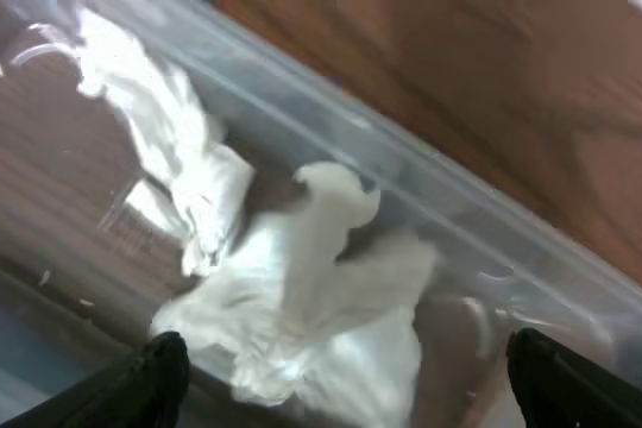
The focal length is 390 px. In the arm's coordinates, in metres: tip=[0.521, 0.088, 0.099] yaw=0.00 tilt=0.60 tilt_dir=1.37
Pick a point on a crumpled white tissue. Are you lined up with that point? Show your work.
Crumpled white tissue: pixel (308, 285)
Where the gripper would land, going straight down: (321, 317)
Error right in the image ≈ -0.006 m
Error up in the image ≈ 0.013 m
Image right, in the arm's axes = (cos(yaw), sin(yaw)) = (cos(0.00), sin(0.00)) = (1.000, 0.000)
Image up, in the arm's axes = (-sin(yaw), cos(yaw)) = (0.000, 1.000)
Move = error right × image right + error up × image up = -0.006 × (1.000, 0.000) + 0.013 × (0.000, 1.000) = (-0.006, 0.013) m
New position = tip + move = (0.521, 0.088) + (-0.006, 0.013) = (0.515, 0.101) m
Distance to move = √((-0.006)² + 0.013²) = 0.014 m
Lined up (within 0.02 m)? 0.014 < 0.02, so yes
